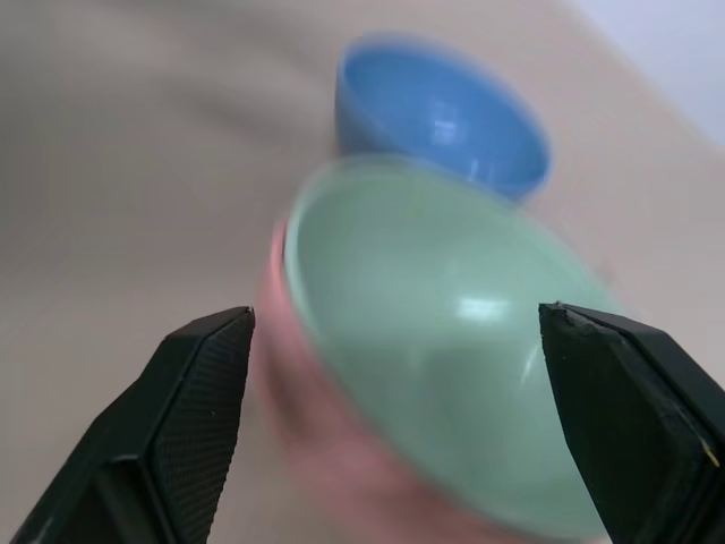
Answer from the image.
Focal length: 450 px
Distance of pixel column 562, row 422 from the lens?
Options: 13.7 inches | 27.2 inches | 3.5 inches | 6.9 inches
3.5 inches
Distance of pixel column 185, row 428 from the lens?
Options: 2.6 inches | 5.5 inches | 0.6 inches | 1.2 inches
2.6 inches
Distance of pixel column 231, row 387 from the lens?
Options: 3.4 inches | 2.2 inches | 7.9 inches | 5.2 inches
3.4 inches
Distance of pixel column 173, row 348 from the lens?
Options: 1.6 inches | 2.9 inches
2.9 inches
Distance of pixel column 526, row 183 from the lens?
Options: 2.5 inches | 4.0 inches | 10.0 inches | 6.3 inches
10.0 inches
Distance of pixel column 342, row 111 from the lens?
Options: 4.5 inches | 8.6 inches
8.6 inches
